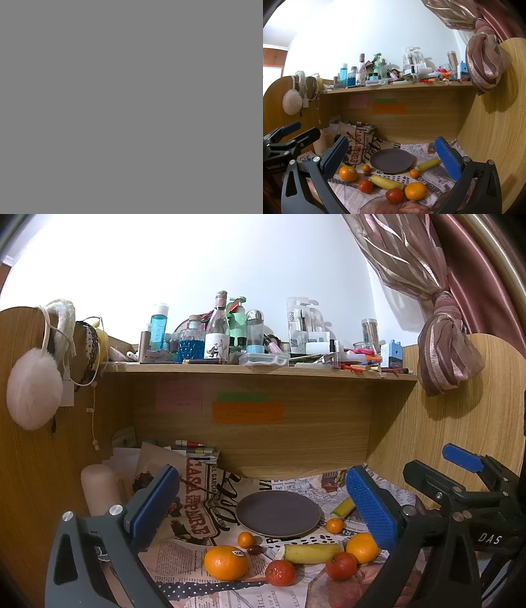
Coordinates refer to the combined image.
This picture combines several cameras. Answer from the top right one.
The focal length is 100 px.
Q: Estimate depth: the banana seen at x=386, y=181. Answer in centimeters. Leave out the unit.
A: 25
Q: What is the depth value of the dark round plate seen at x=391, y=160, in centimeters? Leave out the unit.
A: 43
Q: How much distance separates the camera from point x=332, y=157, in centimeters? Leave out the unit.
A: 7
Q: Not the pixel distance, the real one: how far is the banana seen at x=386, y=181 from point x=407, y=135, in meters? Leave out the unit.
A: 0.35
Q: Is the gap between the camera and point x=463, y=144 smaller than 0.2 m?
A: No.
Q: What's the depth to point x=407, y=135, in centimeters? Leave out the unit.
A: 58
